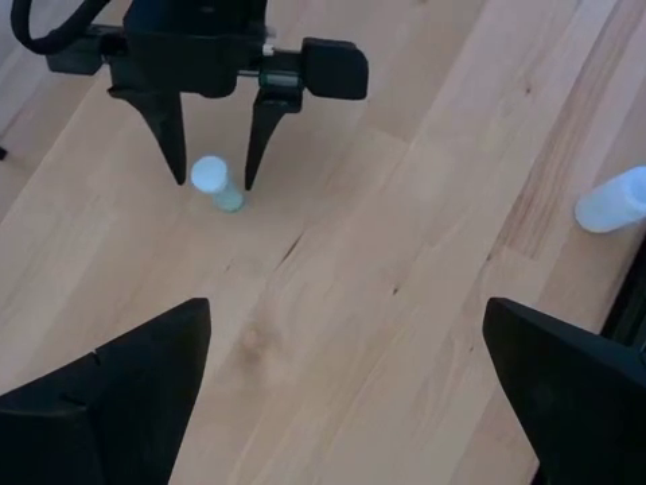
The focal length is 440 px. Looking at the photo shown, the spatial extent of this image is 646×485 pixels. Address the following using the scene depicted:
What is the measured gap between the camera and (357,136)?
370 millimetres

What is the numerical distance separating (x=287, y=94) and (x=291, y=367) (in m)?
0.20

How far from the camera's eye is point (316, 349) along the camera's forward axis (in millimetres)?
338

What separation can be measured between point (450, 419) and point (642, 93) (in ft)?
1.00

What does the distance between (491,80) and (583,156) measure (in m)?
0.10

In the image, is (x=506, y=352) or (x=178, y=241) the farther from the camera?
(x=178, y=241)

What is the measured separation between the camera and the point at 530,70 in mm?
374

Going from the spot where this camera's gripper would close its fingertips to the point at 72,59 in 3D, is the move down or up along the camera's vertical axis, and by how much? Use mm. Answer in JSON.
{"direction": "up", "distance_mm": 125}

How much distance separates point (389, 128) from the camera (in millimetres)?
370

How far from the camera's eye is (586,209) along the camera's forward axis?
0.33m

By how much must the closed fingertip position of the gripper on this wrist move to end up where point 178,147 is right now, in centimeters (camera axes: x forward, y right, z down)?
(18.8, -10.6, -8.6)

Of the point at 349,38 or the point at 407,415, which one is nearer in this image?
the point at 407,415

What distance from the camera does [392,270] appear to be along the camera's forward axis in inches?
13.65

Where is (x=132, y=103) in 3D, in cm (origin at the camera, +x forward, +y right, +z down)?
(26.5, -11.8, -8.6)

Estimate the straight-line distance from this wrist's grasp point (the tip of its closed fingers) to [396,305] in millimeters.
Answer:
239

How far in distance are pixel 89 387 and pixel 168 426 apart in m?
0.03

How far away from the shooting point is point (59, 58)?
0.24 meters

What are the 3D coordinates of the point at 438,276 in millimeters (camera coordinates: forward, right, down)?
(344, 89, 27)

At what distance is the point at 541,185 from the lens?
13.93 inches

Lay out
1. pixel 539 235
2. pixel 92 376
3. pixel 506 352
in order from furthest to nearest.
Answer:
pixel 539 235 > pixel 506 352 > pixel 92 376

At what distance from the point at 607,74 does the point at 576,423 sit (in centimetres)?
39.2

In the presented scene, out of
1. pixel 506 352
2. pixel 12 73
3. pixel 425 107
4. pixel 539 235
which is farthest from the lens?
pixel 12 73

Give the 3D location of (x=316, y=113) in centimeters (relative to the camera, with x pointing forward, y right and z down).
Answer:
(37.6, -0.6, -11.1)

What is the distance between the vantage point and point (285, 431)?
1.073ft

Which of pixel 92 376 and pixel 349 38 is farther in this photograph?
pixel 349 38

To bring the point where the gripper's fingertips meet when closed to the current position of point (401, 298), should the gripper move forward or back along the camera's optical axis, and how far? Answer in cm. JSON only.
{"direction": "forward", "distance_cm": 23.2}

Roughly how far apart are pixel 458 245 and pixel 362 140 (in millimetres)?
116
